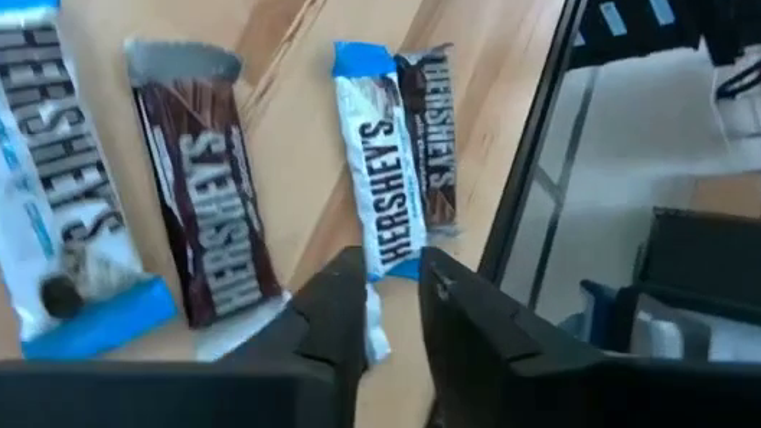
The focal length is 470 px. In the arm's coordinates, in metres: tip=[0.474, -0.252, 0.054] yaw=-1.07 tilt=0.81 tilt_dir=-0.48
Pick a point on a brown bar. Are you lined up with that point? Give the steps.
Brown bar: pixel (437, 128)
Going straight down, the gripper lands at: (275, 257)
Error right in the picture ~ 0.077 m
Error up in the picture ~ 0.051 m
Picture right, in the arm's axes = (cos(yaw), sin(yaw)) = (cos(-1.07), sin(-1.07)) = (0.480, -0.877)
Picture up, in the arm's axes = (-sin(yaw), cos(yaw)) = (0.877, 0.480)
Move = error right * picture right + error up * picture up = 0.077 * (0.480, -0.877) + 0.051 * (0.877, 0.480) = (0.082, -0.043) m
Target = tip + move = (0.474, -0.252) + (0.082, -0.043) = (0.556, -0.295) m
Length of the move = sqrt(0.082**2 + (-0.043)**2) = 0.093 m
Lined up (within 0.02 m)? 0.093 >= 0.02, so no
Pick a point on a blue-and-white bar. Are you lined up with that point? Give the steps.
Blue-and-white bar: pixel (379, 173)
Going straight down, the gripper lands at: (275, 257)
Error right in the picture ~ 0.042 m
Error up in the picture ~ 0.029 m
Picture right, in the arm's axes = (cos(yaw), sin(yaw)) = (cos(-1.07), sin(-1.07)) = (0.480, -0.877)
Picture up, in the arm's axes = (-sin(yaw), cos(yaw)) = (0.877, 0.480)
Move = error right * picture right + error up * picture up = 0.042 * (0.480, -0.877) + 0.029 * (0.877, 0.480) = (0.046, -0.023) m
Target = tip + move = (0.474, -0.252) + (0.046, -0.023) = (0.520, -0.275) m
Length of the move = sqrt(0.046**2 + (-0.023)**2) = 0.051 m
Lined up (within 0.02 m)? 0.051 >= 0.02, so no
